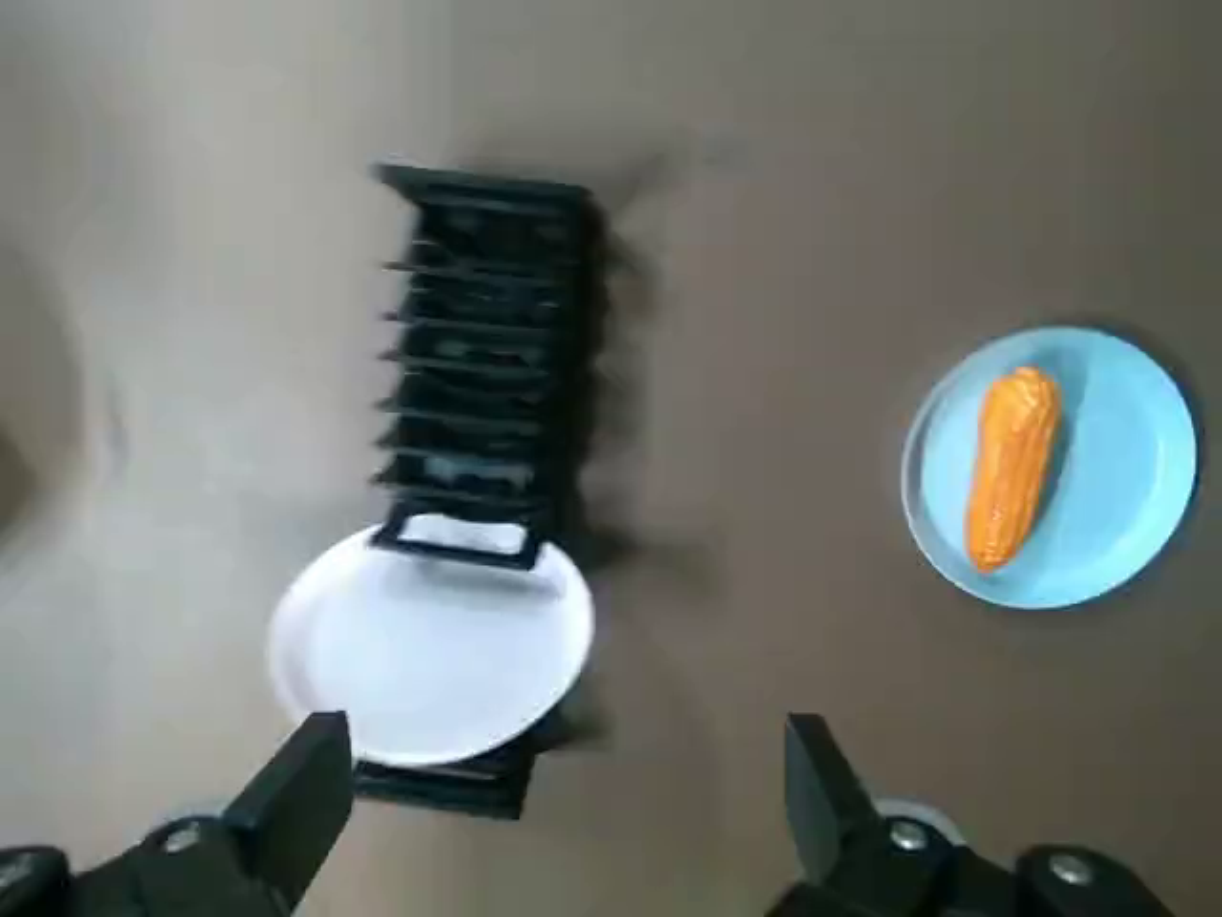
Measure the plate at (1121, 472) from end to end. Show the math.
Real size: about 18.7 cm
Opposite edges: (942, 574), (1154, 362)
Apparent size = sqrt((1154 - 942)^2 + (574 - 362)^2) = 300 px
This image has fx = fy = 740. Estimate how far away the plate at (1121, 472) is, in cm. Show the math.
Distance = focal length * real size / apparent size = 740 * 18.7 / 300 = 46.1 cm
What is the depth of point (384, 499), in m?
0.525
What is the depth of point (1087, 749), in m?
0.531
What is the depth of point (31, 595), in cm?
55.6
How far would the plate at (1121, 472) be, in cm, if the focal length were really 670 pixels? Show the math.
Distance = focal length * real size / apparent size = 670 * 18.7 / 300 = 41.8 cm
